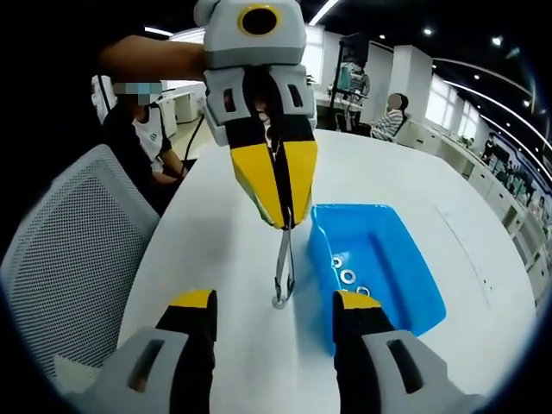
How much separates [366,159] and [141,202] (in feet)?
1.782

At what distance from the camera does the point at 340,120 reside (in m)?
2.048

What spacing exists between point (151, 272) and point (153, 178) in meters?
0.586

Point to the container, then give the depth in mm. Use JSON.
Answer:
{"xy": [405, 276], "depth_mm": 170}

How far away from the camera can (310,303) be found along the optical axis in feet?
0.562

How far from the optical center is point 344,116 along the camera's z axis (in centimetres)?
196.6

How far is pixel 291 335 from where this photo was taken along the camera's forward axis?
145mm

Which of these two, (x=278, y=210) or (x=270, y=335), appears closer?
(x=278, y=210)

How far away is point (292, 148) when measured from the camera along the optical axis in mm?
100

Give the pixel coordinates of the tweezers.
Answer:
[284,254]

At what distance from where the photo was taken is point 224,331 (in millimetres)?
141

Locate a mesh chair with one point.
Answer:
[70,250]

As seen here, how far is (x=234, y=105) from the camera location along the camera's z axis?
10.1 cm

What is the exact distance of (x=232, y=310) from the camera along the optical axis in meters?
0.159

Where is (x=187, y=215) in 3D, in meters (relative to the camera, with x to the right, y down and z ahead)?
(-0.137, 0.006, 0.256)

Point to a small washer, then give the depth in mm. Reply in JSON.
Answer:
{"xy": [280, 302], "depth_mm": 171}

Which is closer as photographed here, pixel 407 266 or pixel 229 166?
pixel 407 266

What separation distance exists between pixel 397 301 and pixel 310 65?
431.3 centimetres

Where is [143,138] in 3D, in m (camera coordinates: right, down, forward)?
(-0.514, -0.280, 0.522)

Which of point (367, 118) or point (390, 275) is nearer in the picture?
point (390, 275)

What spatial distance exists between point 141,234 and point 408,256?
0.365 metres
